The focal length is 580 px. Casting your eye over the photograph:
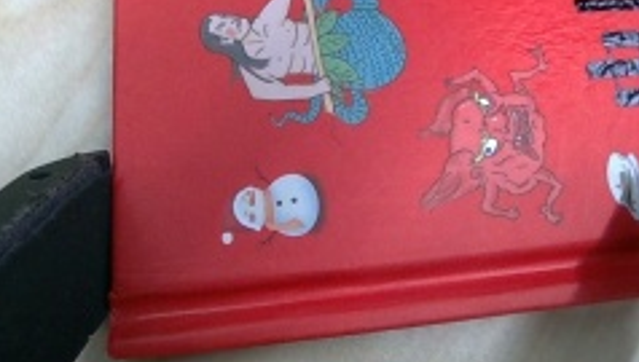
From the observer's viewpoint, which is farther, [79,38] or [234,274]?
[79,38]

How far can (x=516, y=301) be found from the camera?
86 millimetres

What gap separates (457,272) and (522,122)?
2.6 cm

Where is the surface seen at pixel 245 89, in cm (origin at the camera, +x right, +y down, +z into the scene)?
(-1.1, -1.4, 9.0)

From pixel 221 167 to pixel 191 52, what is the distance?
0.02 metres

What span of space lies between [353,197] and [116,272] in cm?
3.5

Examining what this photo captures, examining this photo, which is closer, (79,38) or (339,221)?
(339,221)

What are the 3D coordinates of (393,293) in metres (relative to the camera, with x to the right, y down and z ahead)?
(0.011, 0.016, 0.085)

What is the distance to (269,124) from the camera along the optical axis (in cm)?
8.9

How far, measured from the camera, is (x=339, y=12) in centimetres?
9.3

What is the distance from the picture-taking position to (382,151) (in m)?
0.09

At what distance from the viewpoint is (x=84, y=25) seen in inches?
4.25

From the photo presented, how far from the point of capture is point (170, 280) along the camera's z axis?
8.4cm

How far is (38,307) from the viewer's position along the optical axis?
0.223ft

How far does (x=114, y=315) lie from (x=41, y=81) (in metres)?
0.05

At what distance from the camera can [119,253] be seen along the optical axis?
85 millimetres

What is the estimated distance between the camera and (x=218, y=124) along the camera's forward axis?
3.48 inches

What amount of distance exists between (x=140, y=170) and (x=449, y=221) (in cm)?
4.6

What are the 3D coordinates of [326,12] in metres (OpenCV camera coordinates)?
(0.001, -0.027, 0.092)

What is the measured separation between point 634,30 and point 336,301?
2.68 inches
